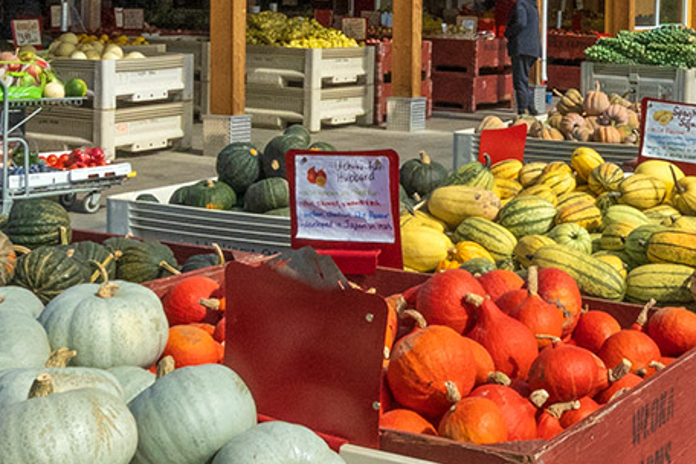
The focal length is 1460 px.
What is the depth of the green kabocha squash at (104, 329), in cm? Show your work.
Edges: (42, 322), (168, 323)
Actual span ≈ 28.7 cm
Span in the image = √((168 − 42)² + (323 − 322)²) = 126 px
Distance from the camera = focal length × actual span / span in the image = 1460 × 28.7 / 126 = 332.6 cm
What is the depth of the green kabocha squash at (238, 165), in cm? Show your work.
Edges: (239, 142), (239, 195)
Actual span ≈ 21.9 cm
Span in the image = 195 − 142 = 53 px
Distance from the camera = focal length × actual span / span in the image = 1460 × 21.9 / 53 = 603.3 cm
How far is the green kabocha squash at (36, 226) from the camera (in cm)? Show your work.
Edges: (2, 224), (71, 224)
Actual span ≈ 23.2 cm
Span in the image = 71 − 2 = 69 px
Distance from the camera = focal length × actual span / span in the image = 1460 × 23.2 / 69 = 490.9 cm
